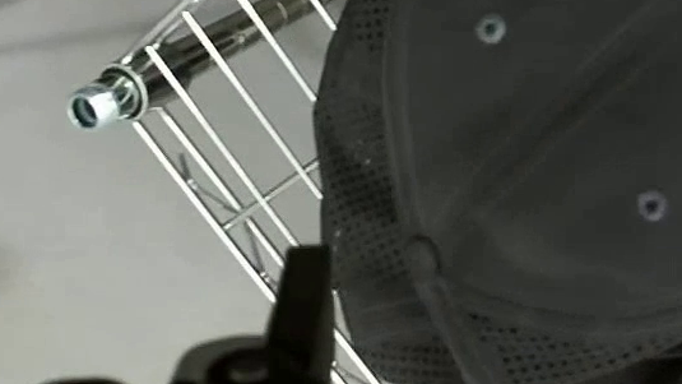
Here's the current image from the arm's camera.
### Tell me the distance from the viewpoint to the surface at x=17, y=255. (in mm) Leave out the unit.
769

### Which object lies further away from the lens, the surface at x=112, y=29 or the surface at x=161, y=72?
surface at x=112, y=29

### I need to know: is the surface at x=131, y=193 over 1800 millimetres from the camera? Reply YES or NO.
NO

### How much is the distance from the surface at x=161, y=72 to the surface at x=17, y=255? (in mm) Leave out the unit.
365

### How far is the surface at x=82, y=8 from me, looking through this camera? (in mm) Leave out the unit.
971

### Find the real distance, not the image one, between the surface at x=82, y=8 and the surface at x=131, y=193. (in mm) Leave out the unit.
224

